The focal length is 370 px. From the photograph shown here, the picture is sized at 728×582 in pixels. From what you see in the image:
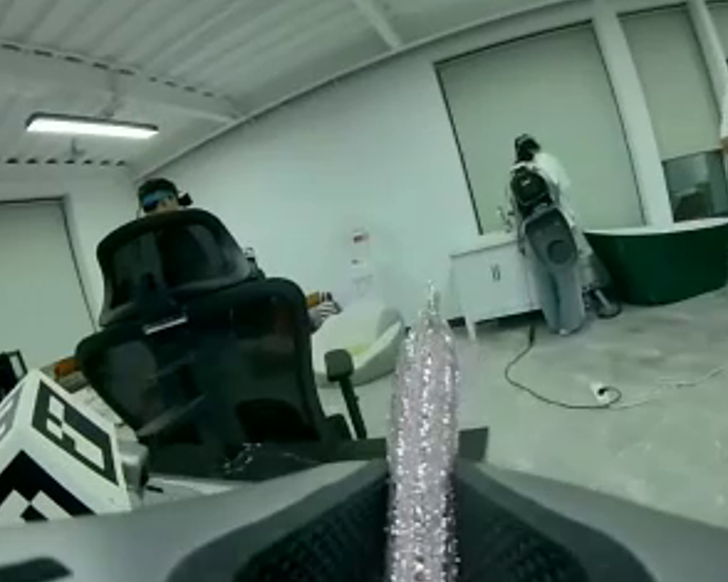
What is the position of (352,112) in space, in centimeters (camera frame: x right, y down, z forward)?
(-14.2, -171.9, 342.3)

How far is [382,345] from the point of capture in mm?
2861

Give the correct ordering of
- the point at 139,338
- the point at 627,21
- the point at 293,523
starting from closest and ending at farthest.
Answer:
the point at 293,523 → the point at 139,338 → the point at 627,21

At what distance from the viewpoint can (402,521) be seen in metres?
0.089

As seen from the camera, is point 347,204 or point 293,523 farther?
point 347,204

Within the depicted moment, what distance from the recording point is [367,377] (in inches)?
109.26

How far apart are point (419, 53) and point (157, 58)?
2.249 m

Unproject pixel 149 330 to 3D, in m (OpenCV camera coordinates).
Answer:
(-0.410, 0.076, 0.684)

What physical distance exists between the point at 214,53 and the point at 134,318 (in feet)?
9.546

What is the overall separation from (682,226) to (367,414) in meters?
2.770

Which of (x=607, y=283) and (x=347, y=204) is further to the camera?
(x=347, y=204)

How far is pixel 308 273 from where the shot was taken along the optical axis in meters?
3.887

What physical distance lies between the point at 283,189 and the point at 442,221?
167.4cm

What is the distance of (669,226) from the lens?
2.353m

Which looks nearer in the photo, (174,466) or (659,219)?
(174,466)

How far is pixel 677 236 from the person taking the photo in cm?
210.4

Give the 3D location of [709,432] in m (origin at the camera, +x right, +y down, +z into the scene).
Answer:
(1.301, 0.568, 1.021)

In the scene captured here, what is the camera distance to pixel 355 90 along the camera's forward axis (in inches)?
132.84

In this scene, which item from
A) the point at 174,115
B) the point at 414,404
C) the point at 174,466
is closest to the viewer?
the point at 414,404

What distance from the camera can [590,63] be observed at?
268.9 cm

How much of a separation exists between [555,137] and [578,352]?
80.34 inches

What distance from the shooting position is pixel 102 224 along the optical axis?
401.4 centimetres

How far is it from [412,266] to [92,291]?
3.533 meters
